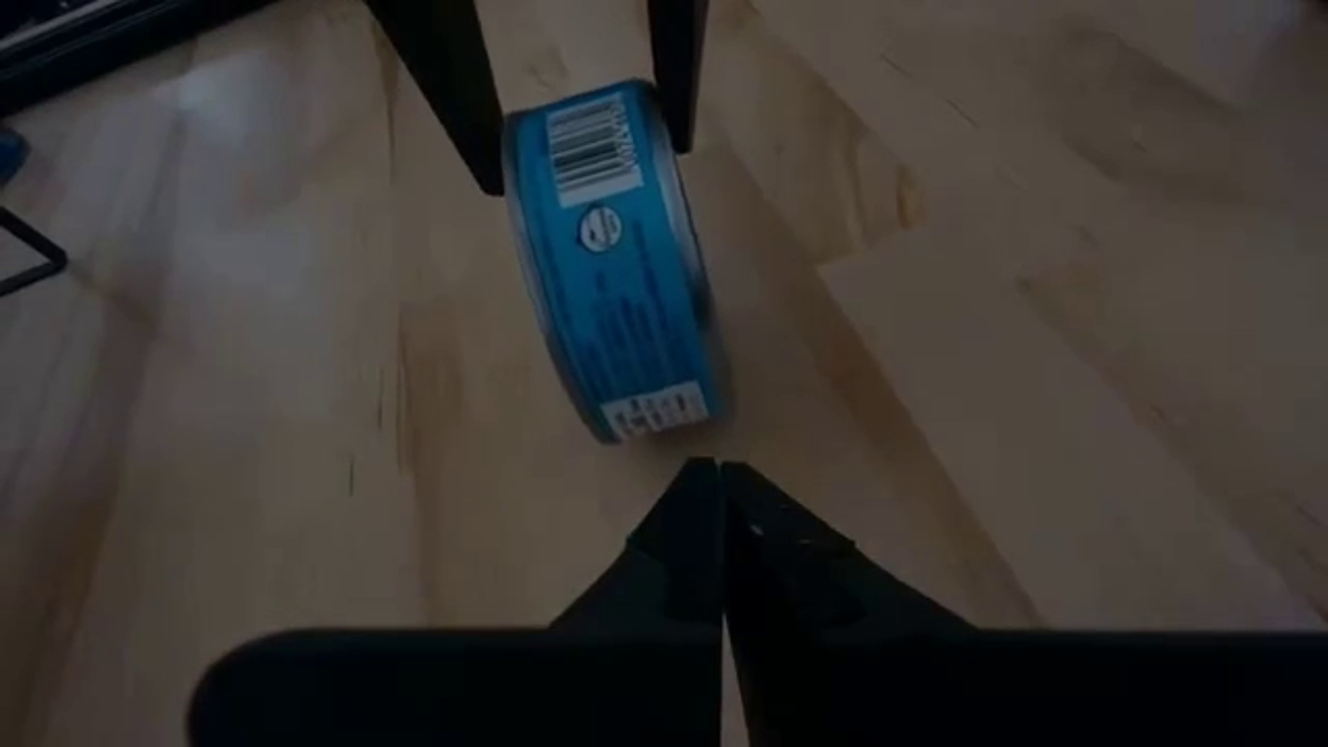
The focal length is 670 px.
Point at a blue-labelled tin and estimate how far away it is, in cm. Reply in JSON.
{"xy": [596, 204], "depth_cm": 12.9}
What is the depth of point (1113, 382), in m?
0.17
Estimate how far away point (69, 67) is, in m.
0.47
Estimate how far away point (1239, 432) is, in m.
0.15
